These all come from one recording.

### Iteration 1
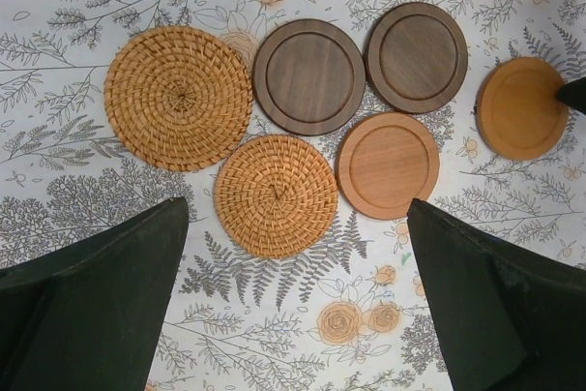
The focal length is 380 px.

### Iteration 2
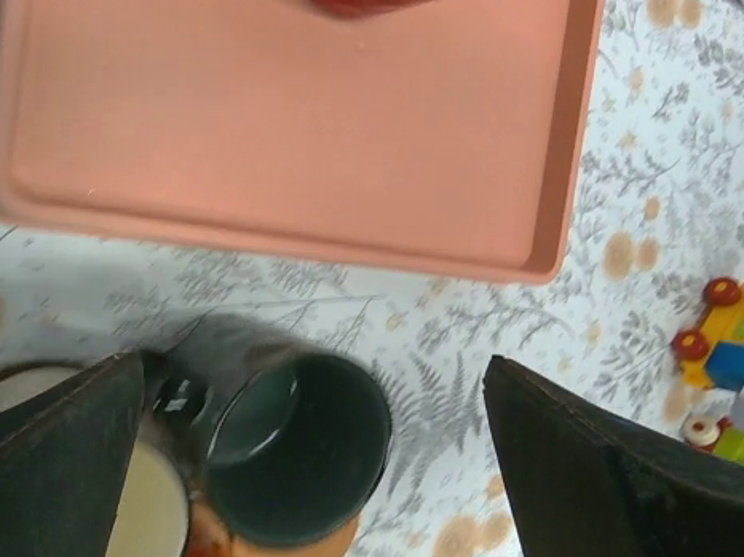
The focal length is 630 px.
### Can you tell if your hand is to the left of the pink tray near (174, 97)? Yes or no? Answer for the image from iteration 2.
No

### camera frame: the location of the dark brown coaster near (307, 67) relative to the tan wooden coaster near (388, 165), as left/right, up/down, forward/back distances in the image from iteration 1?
Left by 67 millimeters, up by 77 millimeters and back by 20 millimeters

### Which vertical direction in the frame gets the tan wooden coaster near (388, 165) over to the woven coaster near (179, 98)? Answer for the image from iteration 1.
Up

